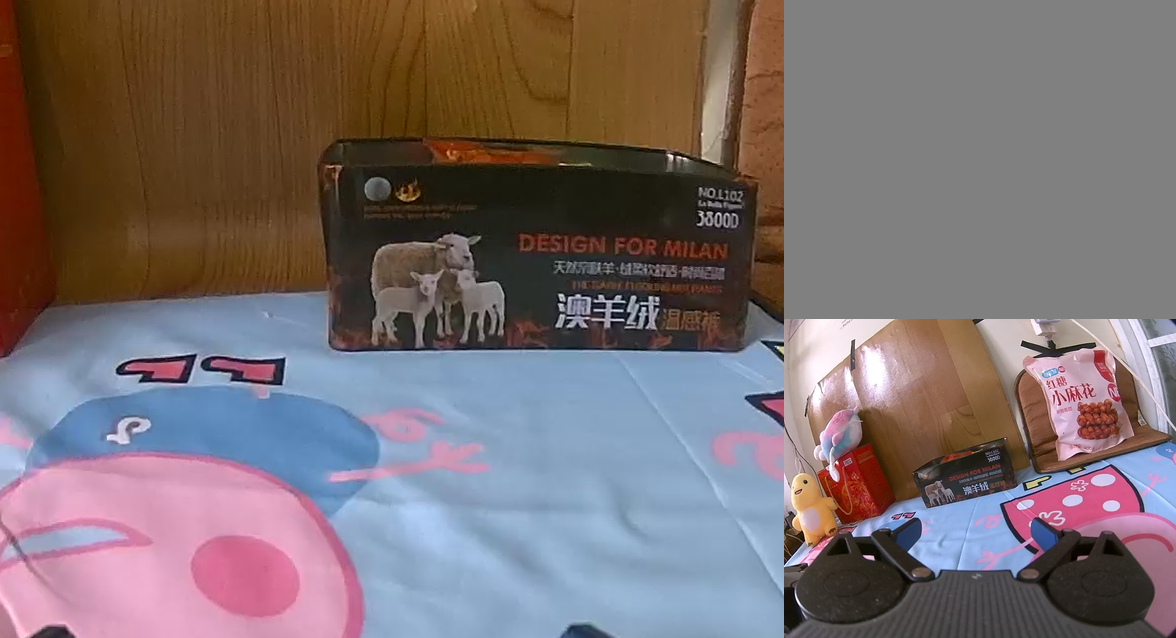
the bed sheet at [513, 473] z-depth (metres) = 0.230
far object the black box at [537, 246] vs the point at [336, 28] = point at [336, 28]
the point at [197, 386] distance to camera (metres) = 0.295
depth of the point at [23, 182] (metres) = 0.383
the bed sheet at [513, 473] → the point at [197, 386] length (metres) = 0.135
spatial distance the point at [337, 588] to the black box at [537, 246] (metres) = 0.182
closer: the point at [337, 588] or the point at [270, 425] = point at [337, 588]
distance from camera to the point at [610, 114] (metres) = 0.437
